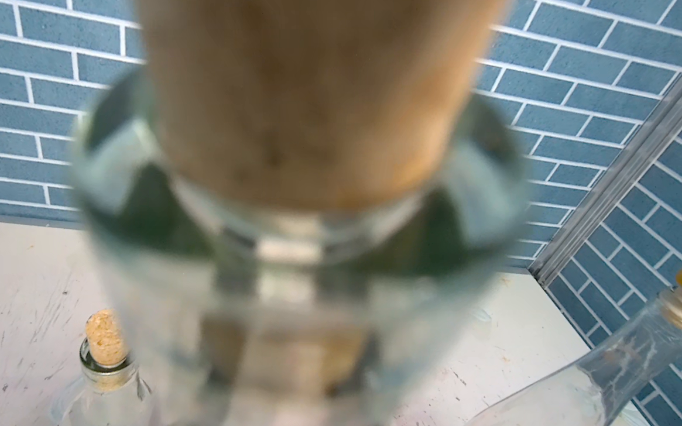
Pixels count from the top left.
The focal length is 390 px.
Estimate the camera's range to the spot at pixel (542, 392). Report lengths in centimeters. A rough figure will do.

Looks like 32 cm.

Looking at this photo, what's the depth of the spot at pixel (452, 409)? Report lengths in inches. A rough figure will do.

It's 22 in away.

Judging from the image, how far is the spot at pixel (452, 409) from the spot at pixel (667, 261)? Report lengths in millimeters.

414 mm or so.

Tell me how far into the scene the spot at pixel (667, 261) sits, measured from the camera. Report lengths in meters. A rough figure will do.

The camera is 0.70 m from the spot at pixel (667, 261).

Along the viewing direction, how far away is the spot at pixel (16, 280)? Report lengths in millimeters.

Looks like 449 mm.

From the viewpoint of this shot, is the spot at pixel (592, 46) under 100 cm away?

Yes.

